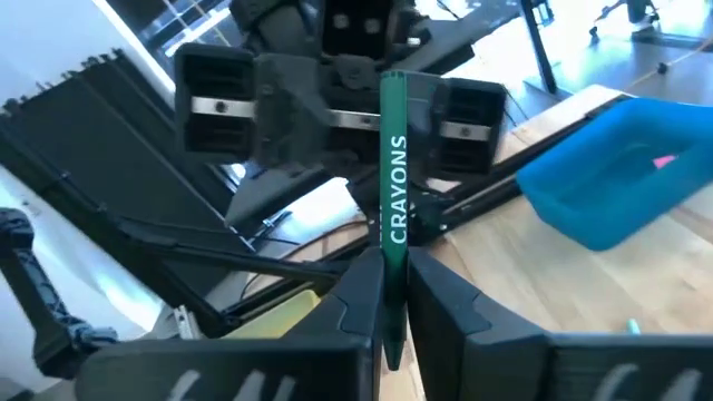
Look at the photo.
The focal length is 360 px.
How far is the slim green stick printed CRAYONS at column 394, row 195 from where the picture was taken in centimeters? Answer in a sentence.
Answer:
The slim green stick printed CRAYONS at column 394, row 195 lies at roughly 10.0 centimetres from the camera.
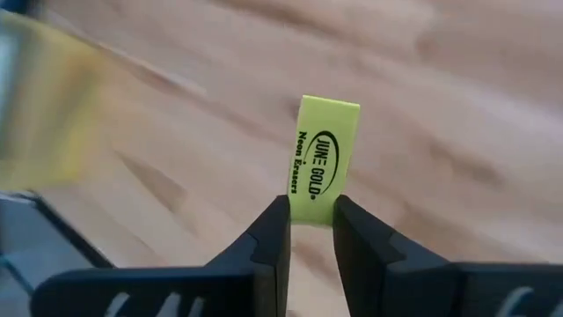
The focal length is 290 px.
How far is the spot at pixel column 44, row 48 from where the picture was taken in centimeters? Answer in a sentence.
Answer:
The spot at pixel column 44, row 48 lies at roughly 29.8 centimetres from the camera.
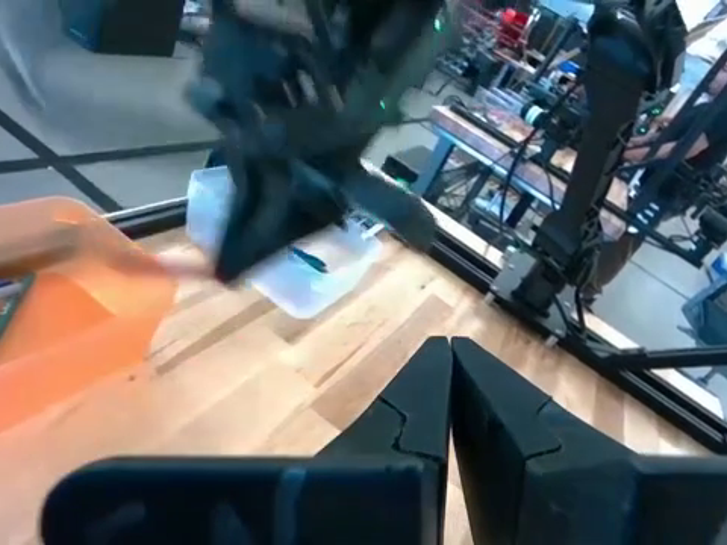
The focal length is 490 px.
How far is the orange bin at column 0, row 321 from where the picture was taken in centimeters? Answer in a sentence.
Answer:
The orange bin at column 0, row 321 lies at roughly 35.8 centimetres from the camera.
